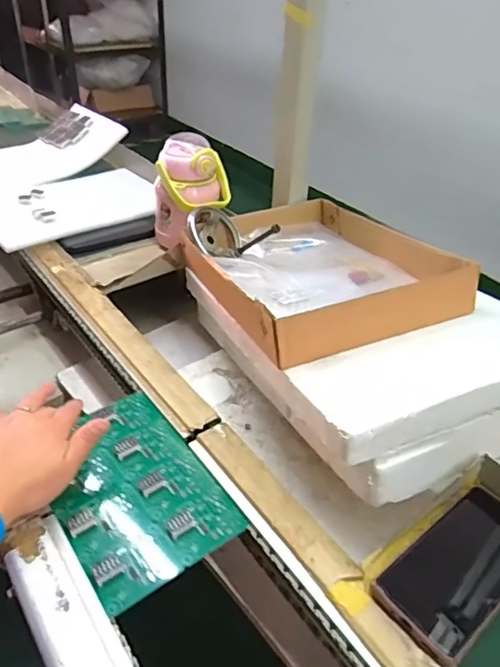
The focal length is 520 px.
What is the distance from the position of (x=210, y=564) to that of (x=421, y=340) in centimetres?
31.5

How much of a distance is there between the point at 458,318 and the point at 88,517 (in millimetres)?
434

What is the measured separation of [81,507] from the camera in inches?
18.75

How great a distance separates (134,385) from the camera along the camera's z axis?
0.605m

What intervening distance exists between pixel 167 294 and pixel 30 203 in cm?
29.5

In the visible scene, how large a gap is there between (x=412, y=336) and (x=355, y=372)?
0.095 metres

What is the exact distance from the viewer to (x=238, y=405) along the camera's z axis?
0.669 metres

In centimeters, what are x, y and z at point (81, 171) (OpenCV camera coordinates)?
(-34.8, -33.5, 107.4)

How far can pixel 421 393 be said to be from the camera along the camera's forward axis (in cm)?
46.9

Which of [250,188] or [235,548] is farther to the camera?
[250,188]

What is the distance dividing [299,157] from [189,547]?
22.92 inches

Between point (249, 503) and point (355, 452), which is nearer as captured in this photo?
point (355, 452)

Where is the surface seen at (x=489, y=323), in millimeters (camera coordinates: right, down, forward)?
(263, -11, 570)

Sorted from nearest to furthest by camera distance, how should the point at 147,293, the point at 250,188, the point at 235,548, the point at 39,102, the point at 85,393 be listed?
1. the point at 235,548
2. the point at 85,393
3. the point at 147,293
4. the point at 250,188
5. the point at 39,102

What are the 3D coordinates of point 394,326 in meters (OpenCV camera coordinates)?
(0.158, -0.007, 0.567)

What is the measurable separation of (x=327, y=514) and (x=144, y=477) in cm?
19.5

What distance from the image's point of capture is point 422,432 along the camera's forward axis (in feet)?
1.499

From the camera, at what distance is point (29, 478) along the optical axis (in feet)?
1.394

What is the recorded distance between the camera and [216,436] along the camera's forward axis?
0.539 meters

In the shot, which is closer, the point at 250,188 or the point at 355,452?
the point at 355,452

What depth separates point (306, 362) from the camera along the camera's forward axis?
514mm

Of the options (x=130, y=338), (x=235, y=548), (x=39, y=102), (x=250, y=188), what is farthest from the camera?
(x=39, y=102)

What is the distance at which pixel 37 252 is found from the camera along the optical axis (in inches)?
31.71
